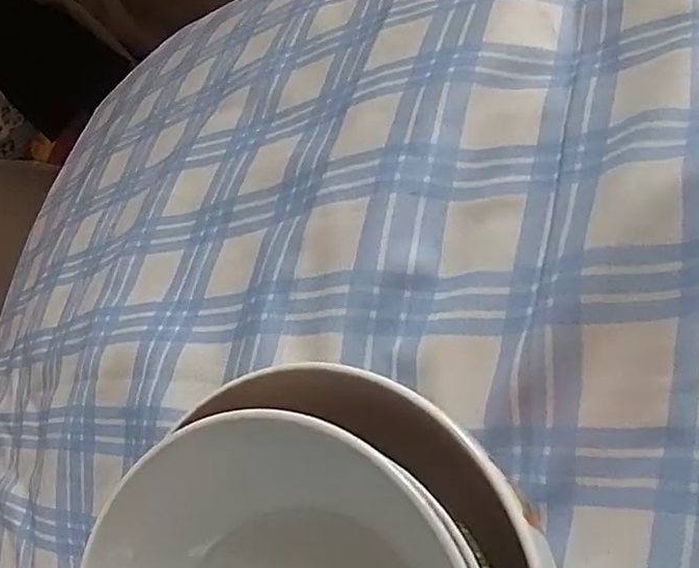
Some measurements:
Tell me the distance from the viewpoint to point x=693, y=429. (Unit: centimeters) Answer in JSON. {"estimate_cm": 13.1}
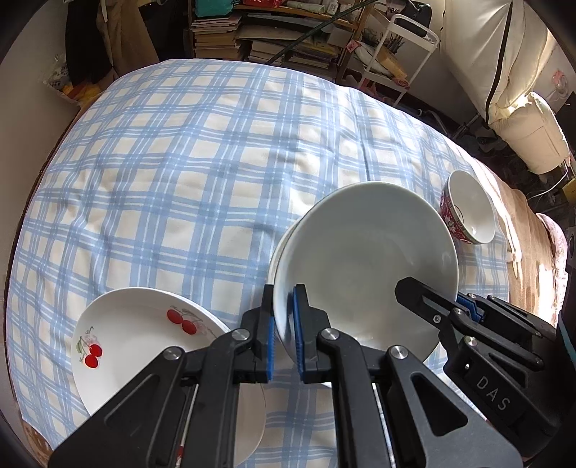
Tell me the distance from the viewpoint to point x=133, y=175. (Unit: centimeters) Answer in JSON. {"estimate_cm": 19.5}
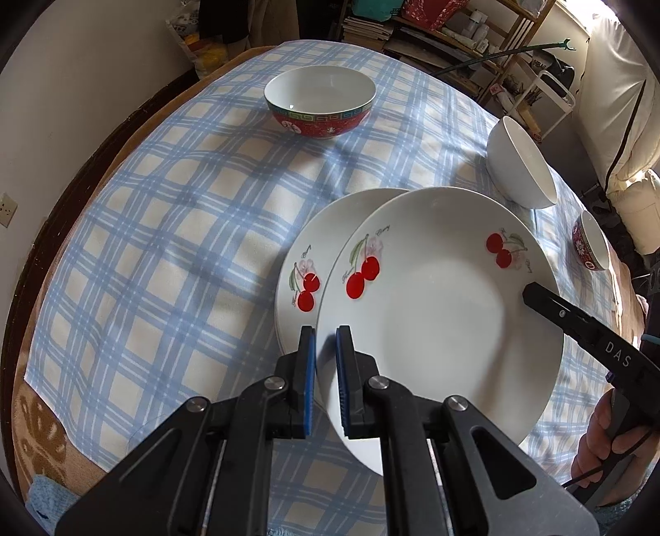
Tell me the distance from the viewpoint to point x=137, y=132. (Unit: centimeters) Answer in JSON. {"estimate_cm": 31.3}
